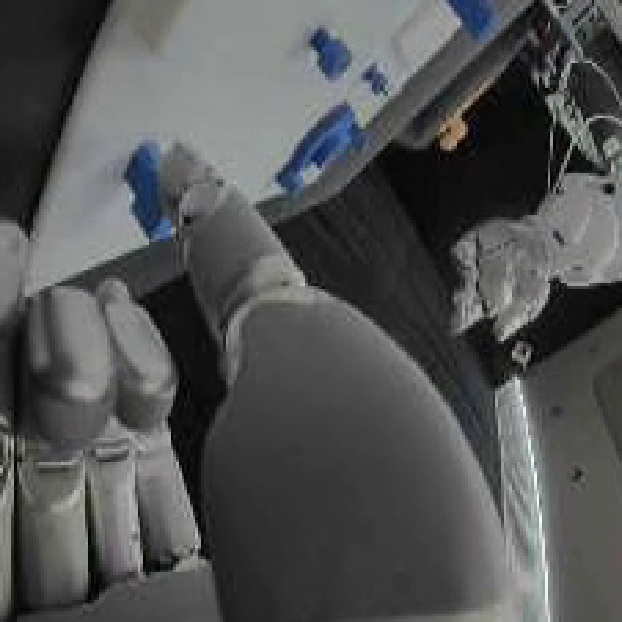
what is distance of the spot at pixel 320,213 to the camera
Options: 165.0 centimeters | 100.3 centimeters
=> 165.0 centimeters
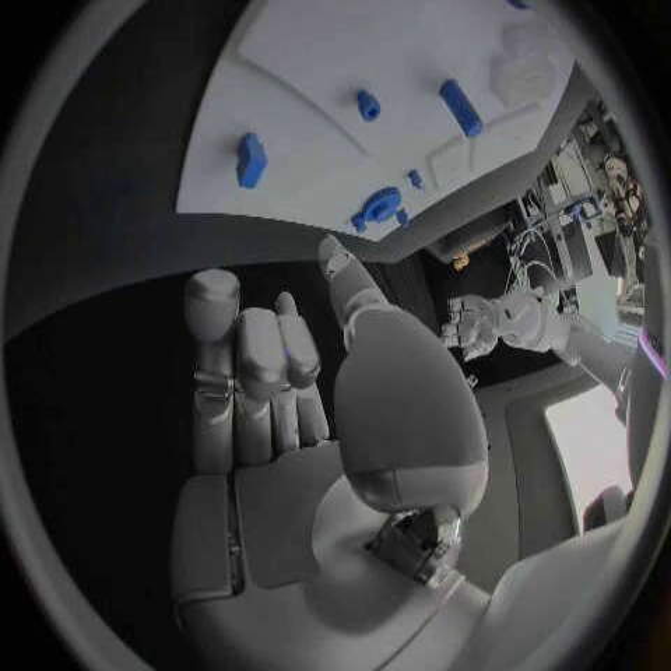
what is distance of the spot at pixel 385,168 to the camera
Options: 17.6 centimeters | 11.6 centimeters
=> 17.6 centimeters
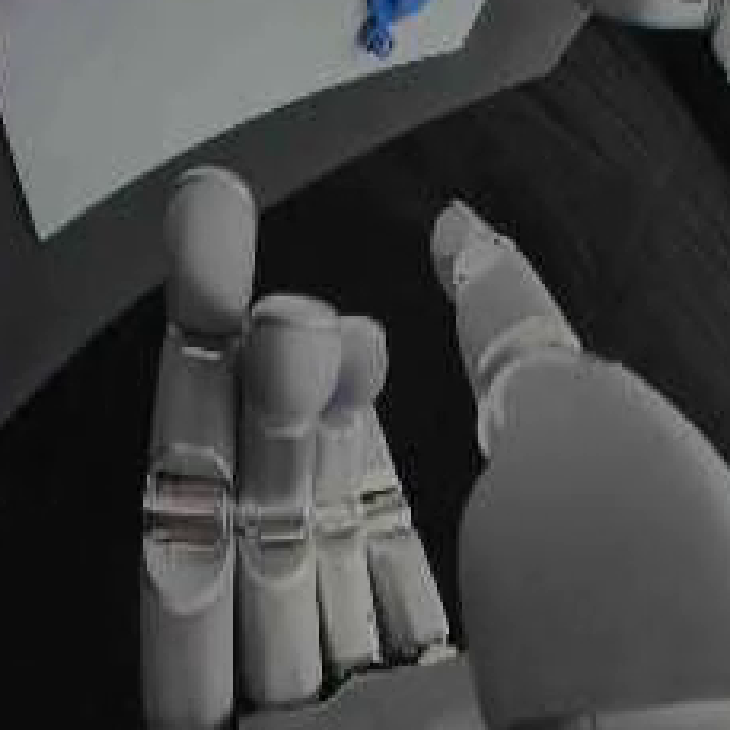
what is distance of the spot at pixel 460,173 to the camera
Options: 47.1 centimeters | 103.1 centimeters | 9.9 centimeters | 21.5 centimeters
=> 103.1 centimeters
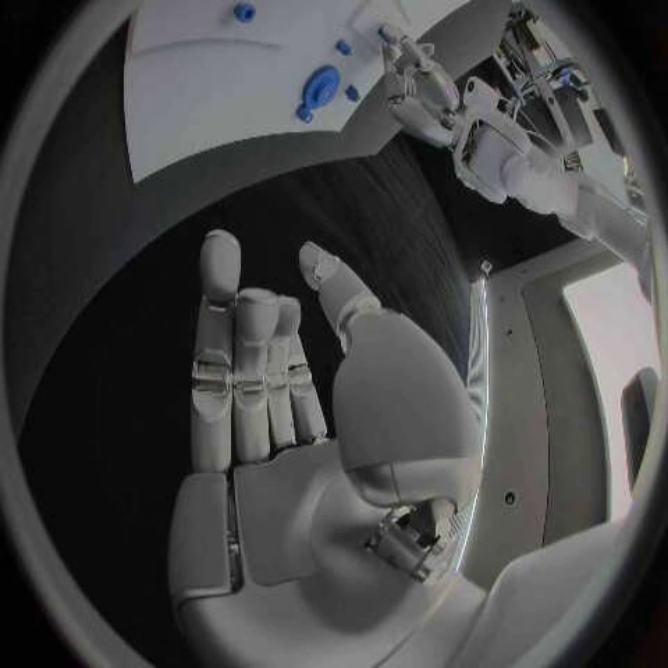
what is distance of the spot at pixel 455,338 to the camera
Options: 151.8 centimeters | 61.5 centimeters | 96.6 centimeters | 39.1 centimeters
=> 151.8 centimeters
